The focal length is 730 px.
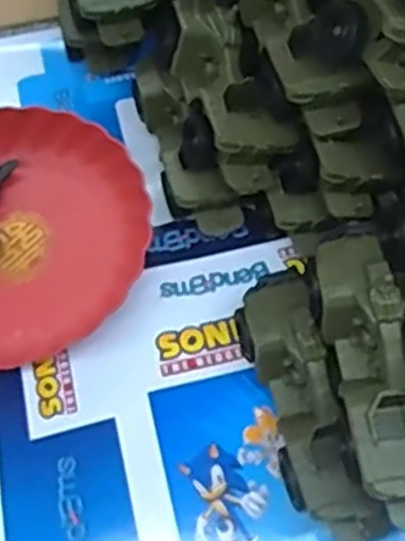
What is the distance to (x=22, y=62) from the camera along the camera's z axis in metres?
0.746

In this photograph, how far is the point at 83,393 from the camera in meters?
0.634

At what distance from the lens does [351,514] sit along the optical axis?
1.776ft

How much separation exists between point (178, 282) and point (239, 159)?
0.131 m

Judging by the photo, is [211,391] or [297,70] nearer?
[297,70]

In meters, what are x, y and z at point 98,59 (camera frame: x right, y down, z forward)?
(-0.106, -0.214, 0.723)

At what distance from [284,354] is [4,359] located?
232 mm

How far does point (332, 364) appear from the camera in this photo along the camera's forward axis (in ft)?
1.834

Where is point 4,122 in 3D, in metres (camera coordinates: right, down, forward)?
(-0.189, -0.139, 0.682)

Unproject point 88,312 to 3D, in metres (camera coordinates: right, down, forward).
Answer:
(-0.095, 0.033, 0.624)

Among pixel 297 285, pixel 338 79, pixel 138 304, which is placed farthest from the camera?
pixel 138 304

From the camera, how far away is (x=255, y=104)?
59.4 cm

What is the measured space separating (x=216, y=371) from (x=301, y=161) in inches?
7.44

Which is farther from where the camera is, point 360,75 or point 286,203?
point 286,203

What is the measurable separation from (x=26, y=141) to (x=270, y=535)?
40.0 centimetres

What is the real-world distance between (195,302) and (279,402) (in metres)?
0.115

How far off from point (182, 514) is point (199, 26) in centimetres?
39.1

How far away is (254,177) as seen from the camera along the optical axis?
0.601m

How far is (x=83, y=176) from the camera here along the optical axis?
2.263 feet

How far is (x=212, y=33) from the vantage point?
0.616 meters

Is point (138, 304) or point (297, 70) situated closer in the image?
point (297, 70)

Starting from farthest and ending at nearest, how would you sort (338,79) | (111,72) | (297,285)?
(111,72), (297,285), (338,79)

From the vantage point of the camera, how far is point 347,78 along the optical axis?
0.523 meters
